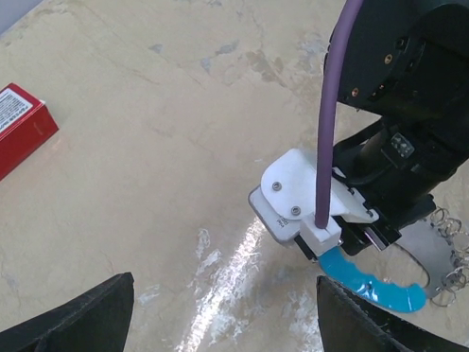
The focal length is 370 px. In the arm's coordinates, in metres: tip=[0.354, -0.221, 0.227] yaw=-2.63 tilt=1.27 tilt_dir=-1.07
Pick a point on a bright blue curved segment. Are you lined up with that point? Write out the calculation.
Bright blue curved segment: pixel (399, 299)
Where the gripper would land if it went straight down: (223, 345)
Gap right in the image ~ 0.178 m
Gap up in the image ~ 0.046 m
Image right, in the arm's axes = (cos(yaw), sin(yaw)) = (cos(-2.63), sin(-2.63)) = (-0.872, -0.490)
Image up, in the arm's axes = (-sin(yaw), cos(yaw)) = (0.490, -0.872)
Move = gap right * image right + gap up * image up = 0.178 * (-0.872, -0.490) + 0.046 * (0.490, -0.872) = (-0.133, -0.127) m
Target = tip + move = (0.354, -0.221) + (-0.133, -0.127) = (0.221, -0.348) m
Distance to move = sqrt((-0.133)**2 + (-0.127)**2) = 0.184 m
Lined up (within 0.02 m)? 0.184 >= 0.02, so no
